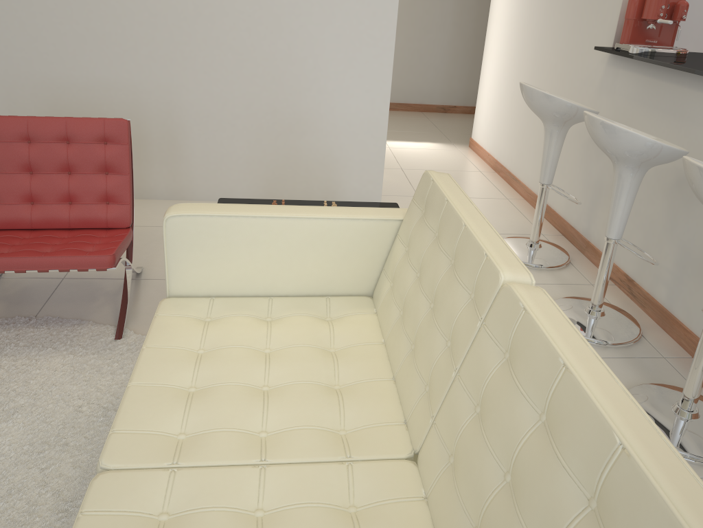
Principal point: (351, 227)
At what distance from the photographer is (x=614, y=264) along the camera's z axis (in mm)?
3407

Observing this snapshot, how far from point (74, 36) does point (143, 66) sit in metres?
0.43

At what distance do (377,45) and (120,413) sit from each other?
2.99 meters

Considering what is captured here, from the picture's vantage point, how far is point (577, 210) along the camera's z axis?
3.86 meters

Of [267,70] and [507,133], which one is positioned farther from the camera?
[507,133]

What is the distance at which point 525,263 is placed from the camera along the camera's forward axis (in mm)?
3519

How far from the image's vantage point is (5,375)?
2.30m

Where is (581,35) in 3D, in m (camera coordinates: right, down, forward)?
(1.46, -1.22, 3.85)

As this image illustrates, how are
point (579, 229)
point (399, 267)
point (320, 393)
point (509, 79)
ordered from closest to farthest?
point (320, 393), point (399, 267), point (579, 229), point (509, 79)

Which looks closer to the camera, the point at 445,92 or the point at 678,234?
the point at 678,234

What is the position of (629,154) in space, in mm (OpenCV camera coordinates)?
(1145, -303, 2505)

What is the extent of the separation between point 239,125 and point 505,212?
1968 mm

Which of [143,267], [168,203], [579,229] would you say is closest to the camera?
[143,267]

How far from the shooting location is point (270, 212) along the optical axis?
79.2 inches

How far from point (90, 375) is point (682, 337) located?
8.47ft

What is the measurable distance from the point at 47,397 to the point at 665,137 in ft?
9.70

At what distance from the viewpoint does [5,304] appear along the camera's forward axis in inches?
109

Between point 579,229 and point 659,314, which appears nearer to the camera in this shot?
point 659,314

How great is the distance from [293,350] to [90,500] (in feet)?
2.27

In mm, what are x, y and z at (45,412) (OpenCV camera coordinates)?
(-1070, 643, 2126)

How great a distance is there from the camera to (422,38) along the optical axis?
7.27 m

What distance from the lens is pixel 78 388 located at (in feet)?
7.39

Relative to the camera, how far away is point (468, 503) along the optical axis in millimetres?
1148
